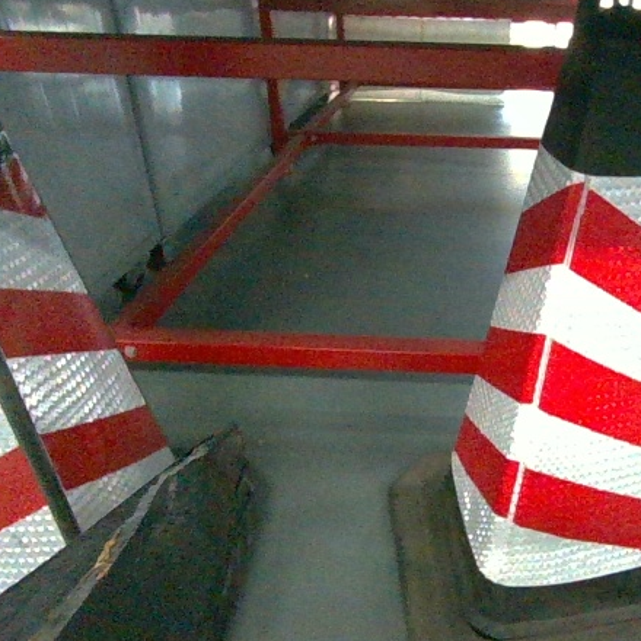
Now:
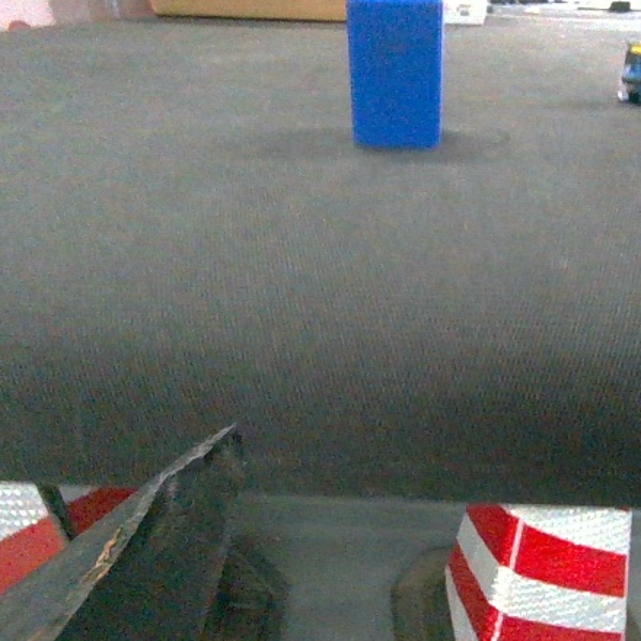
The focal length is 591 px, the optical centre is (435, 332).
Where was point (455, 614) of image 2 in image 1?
[463, 496]
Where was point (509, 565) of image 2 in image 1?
[532, 401]
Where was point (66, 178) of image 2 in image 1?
out of view
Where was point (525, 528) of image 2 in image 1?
[553, 346]
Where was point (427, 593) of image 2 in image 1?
[430, 491]
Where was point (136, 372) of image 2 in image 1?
out of view
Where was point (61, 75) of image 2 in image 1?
out of view
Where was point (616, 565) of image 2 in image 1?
out of view
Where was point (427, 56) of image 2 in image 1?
out of view
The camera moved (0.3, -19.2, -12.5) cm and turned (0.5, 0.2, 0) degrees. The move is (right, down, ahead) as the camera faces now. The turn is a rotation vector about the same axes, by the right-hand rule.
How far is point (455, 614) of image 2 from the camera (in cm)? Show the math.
In image 1: (463, 496)
Lens distortion: small
With the camera's turn undone = (463, 496) rotated by (-0.5, -0.2, 0) degrees = (461, 502)
Shift in y = 502 − 614 = -112 px
Pixels from centre = 502 − 332 = 170 px
Depth = (focal length × move down − pixels from centre × move ahead) / shift = (591 × (-19.2) − 170 × (-12.5)) / (-112) = (-11347.2 − (-2125)) / (-112) = -9222.2 / (-112) = 82.3 cm
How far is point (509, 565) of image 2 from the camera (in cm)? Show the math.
In image 1: (532, 401)
Lens distortion: small
With the camera's turn undone = (532, 401) rotated by (-0.5, -0.2, 0) degrees = (530, 406)
Shift in y = 406 − 565 = -159 px
Pixels from centre = 406 − 332 = 74 px
Depth = (focal length × move down − pixels from centre × move ahead) / shift = (591 × (-19.2) − 74 × (-12.5)) / (-159) = (-11347.2 − (-925)) / (-159) = -10422.2 / (-159) = 65.5 cm
